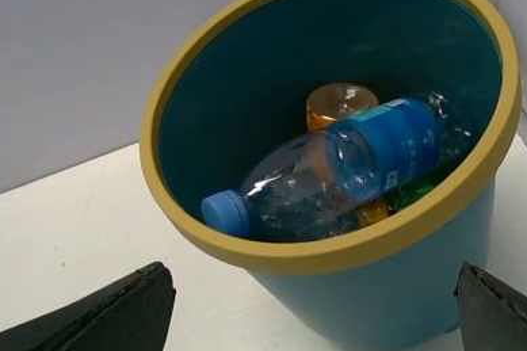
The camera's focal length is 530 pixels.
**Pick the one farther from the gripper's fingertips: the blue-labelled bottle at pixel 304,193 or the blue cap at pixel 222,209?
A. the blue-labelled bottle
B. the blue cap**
A

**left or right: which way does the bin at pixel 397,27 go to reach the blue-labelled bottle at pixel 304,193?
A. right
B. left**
B

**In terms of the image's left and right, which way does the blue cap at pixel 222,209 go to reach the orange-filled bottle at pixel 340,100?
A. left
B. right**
B

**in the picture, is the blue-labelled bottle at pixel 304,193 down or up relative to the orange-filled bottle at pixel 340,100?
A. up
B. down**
B

